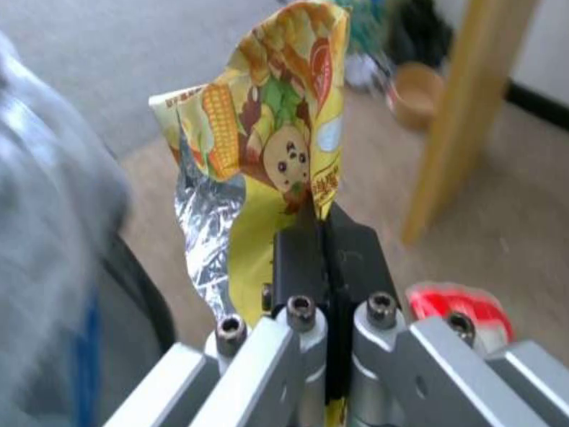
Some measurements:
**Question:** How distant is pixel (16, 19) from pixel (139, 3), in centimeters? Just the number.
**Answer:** 38.0

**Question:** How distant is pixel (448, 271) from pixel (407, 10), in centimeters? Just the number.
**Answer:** 65.8

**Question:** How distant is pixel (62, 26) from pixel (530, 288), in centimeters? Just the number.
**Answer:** 137.3

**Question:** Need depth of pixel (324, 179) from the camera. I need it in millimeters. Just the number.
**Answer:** 122

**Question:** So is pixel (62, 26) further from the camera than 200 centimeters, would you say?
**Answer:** No

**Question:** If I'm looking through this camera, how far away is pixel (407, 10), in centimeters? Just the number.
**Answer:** 101.1

